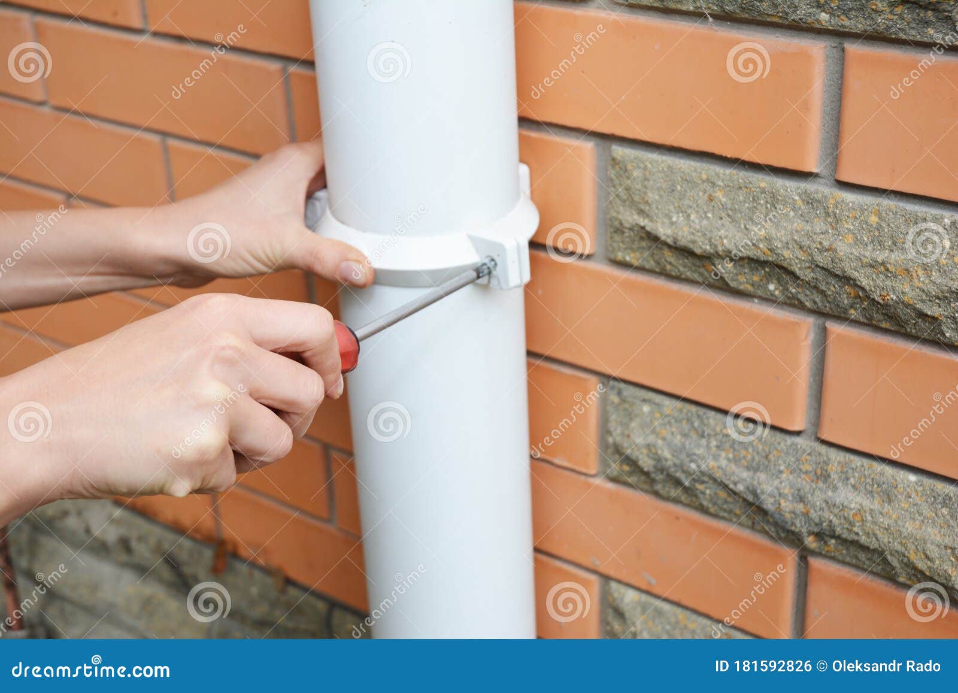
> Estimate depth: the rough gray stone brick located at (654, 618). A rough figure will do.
1019 mm
